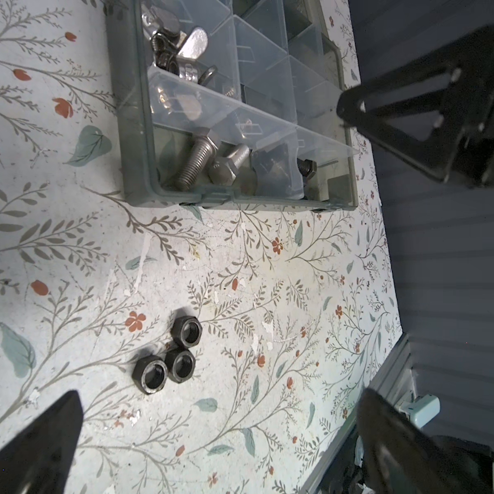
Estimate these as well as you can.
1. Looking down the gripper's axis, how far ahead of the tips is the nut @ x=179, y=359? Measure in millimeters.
89 mm ahead.
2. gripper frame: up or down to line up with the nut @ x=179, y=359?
The gripper should go down.
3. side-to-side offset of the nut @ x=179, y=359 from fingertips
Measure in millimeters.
Approximately 28 mm left.
